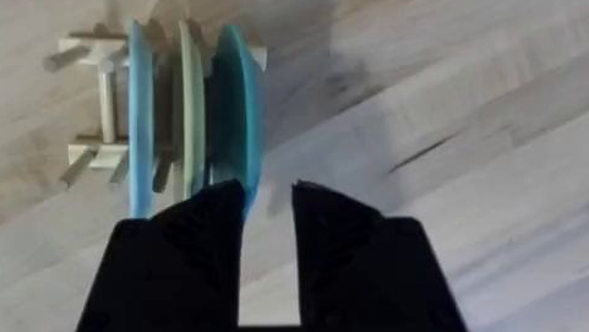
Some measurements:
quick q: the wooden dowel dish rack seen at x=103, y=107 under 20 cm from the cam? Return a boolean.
False

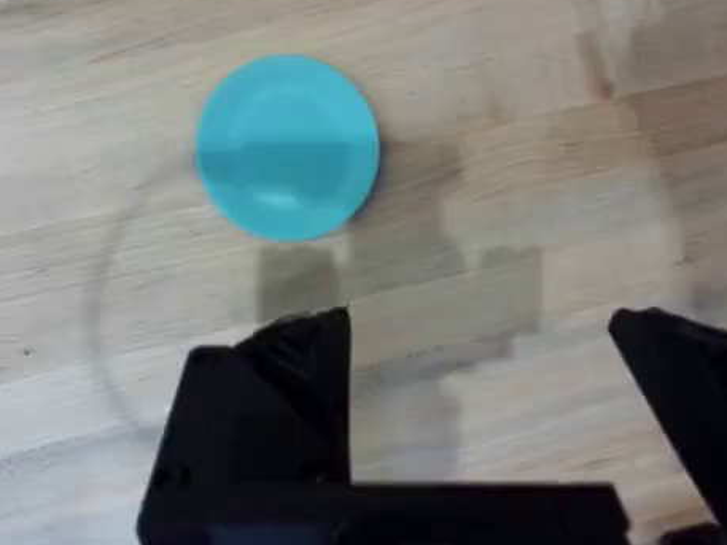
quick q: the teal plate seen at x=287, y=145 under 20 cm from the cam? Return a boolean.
False

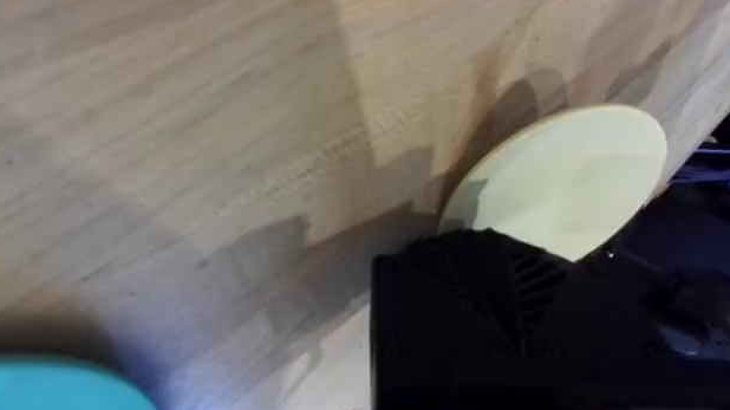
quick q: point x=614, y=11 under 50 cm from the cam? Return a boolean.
True

